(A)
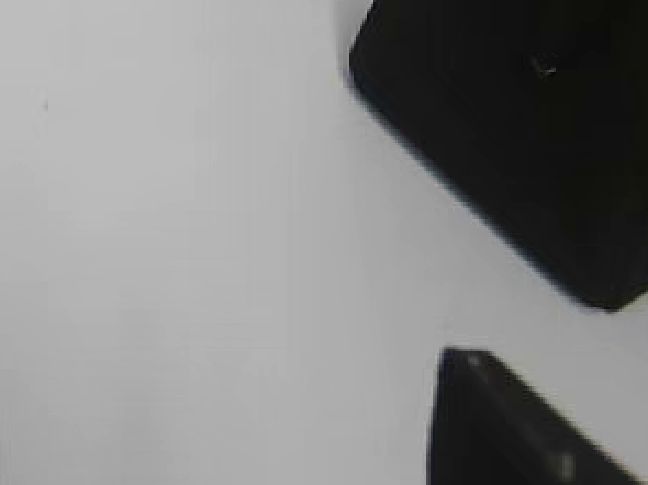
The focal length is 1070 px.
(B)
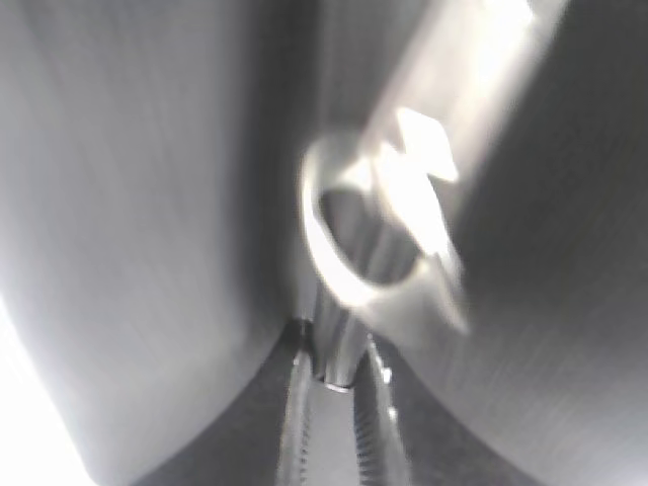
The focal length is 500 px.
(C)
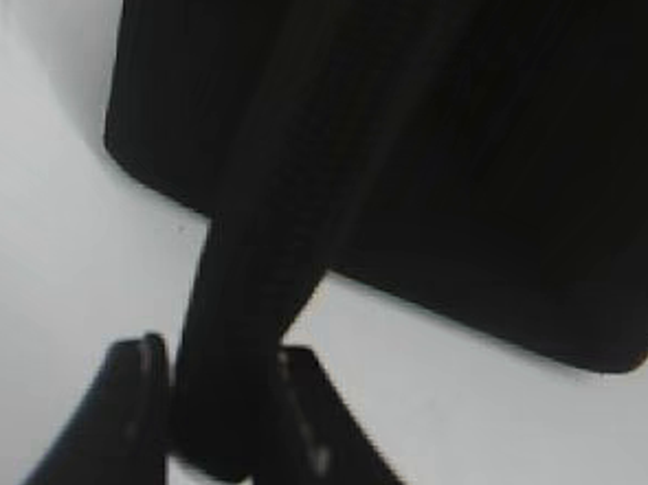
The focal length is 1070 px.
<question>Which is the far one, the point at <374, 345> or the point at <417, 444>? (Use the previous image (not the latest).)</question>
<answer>point at <374, 345></answer>
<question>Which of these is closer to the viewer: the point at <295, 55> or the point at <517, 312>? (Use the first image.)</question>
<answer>point at <517, 312></answer>
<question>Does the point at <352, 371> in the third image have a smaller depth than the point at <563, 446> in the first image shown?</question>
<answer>No</answer>
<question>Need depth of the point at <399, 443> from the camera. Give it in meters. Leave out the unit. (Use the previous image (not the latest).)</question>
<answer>0.071</answer>
